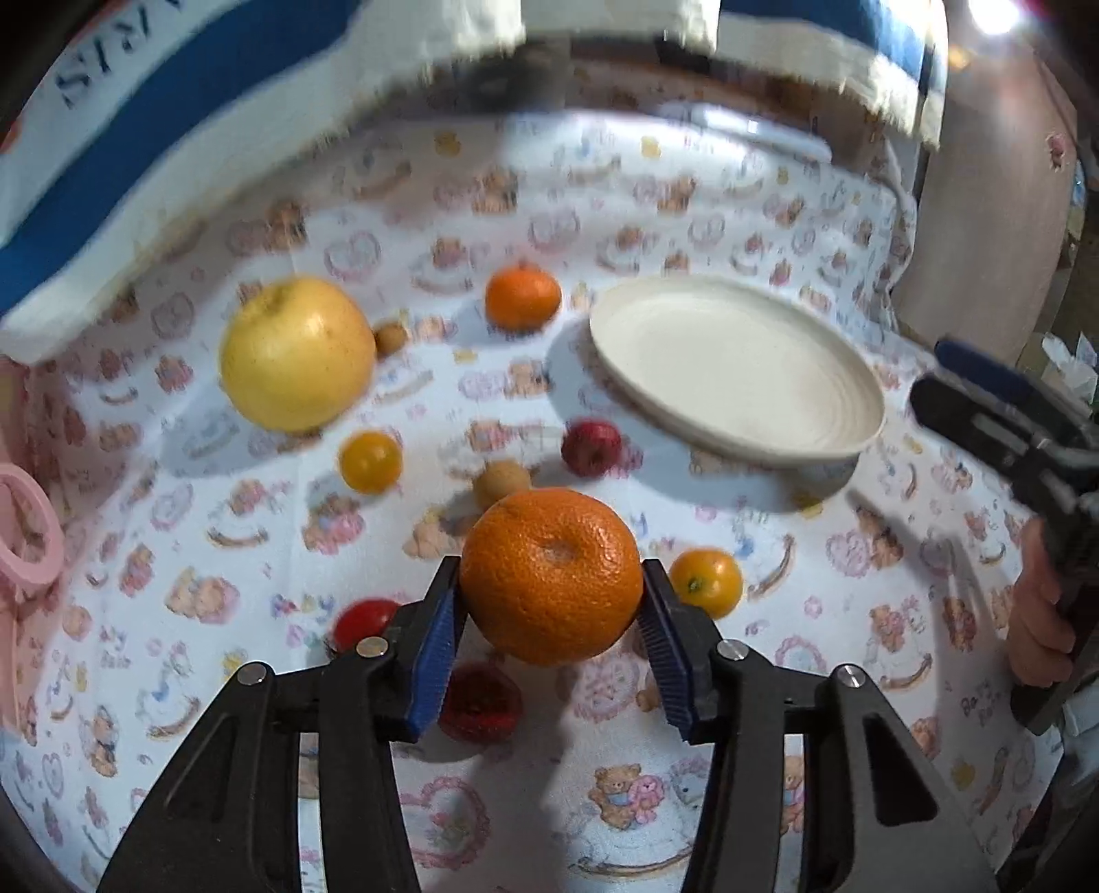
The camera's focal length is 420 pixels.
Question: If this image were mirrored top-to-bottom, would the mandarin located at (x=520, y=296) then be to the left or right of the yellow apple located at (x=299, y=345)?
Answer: Right

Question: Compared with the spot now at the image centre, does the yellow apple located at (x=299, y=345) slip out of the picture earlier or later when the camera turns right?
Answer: Earlier

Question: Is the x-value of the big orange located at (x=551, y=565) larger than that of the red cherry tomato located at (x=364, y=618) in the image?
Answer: Yes

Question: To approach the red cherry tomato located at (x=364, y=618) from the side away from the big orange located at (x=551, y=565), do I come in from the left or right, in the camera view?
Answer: Left

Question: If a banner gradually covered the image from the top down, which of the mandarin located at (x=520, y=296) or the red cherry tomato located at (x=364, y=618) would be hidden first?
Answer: The mandarin

